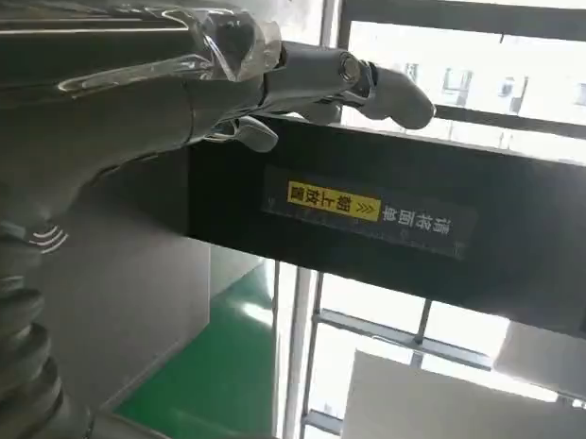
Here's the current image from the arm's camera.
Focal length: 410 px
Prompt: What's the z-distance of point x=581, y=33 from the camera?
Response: It's 171 centimeters away.

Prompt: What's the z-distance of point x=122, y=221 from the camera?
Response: It's 38 centimeters away.

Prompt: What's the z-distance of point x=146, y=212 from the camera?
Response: It's 41 centimeters away.

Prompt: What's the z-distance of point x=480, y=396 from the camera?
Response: It's 220 centimeters away.

